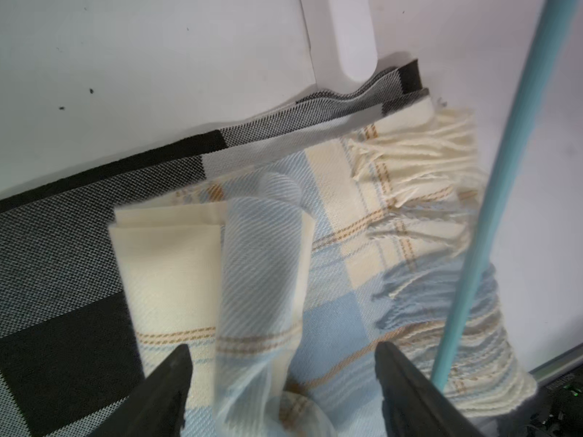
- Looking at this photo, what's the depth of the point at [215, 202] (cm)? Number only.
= 16.6
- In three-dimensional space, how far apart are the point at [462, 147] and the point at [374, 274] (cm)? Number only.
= 11.2
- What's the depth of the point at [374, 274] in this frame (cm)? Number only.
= 20.8
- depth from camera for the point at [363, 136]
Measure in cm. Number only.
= 19.5
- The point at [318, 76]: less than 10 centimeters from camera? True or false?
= False
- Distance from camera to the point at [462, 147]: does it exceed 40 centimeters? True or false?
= False
